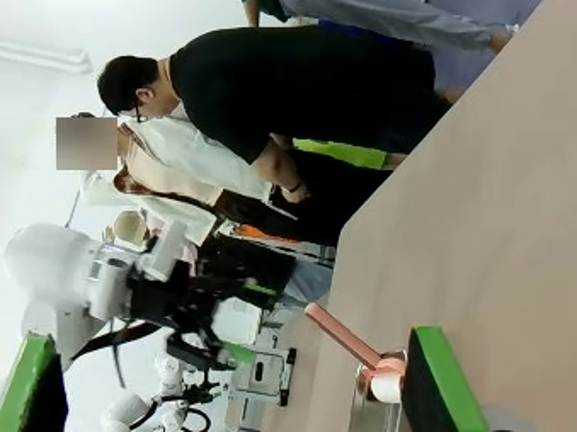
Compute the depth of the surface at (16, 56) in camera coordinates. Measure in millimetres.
Its depth is about 4388mm.
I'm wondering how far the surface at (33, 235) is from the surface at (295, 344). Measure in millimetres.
That's roughly 1826mm.
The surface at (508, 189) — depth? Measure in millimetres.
Approximately 617mm.
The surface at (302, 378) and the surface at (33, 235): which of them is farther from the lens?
It's the surface at (302, 378).
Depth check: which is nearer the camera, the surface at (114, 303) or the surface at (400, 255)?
The surface at (114, 303) is closer to the camera.
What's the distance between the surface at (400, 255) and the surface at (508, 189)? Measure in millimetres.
Roughly 317mm in a straight line.
